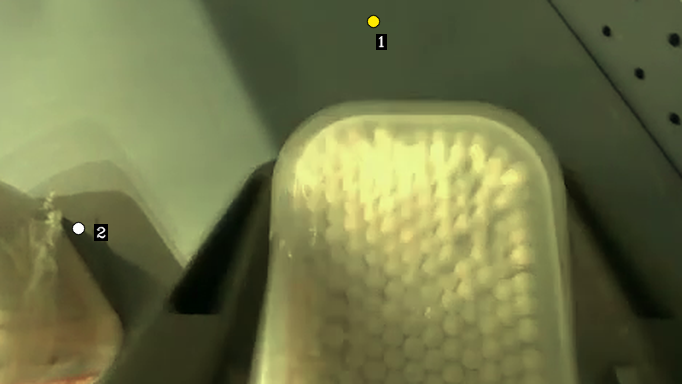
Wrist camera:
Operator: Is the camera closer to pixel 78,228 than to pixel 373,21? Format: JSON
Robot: {"estimate": true}
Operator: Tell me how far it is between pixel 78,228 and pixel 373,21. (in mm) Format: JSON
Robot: {"estimate_mm": 167}
